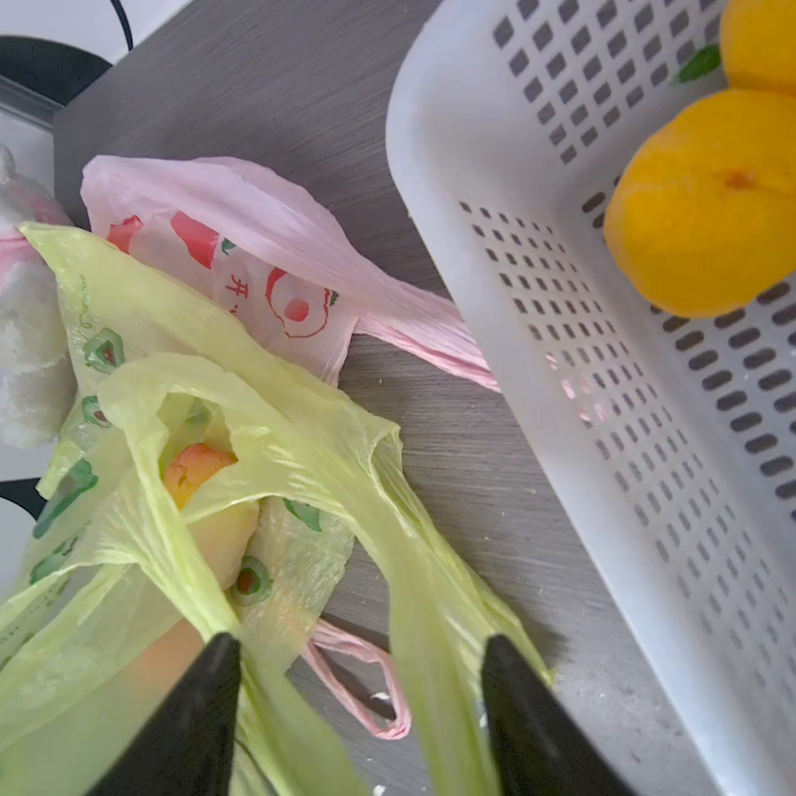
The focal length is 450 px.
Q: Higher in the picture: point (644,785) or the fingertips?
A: The fingertips
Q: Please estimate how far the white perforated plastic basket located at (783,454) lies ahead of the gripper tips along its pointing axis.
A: Around 9.1cm
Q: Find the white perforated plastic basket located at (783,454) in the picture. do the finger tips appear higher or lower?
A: Lower
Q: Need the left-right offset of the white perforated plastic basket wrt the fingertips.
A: Right by 16.4cm
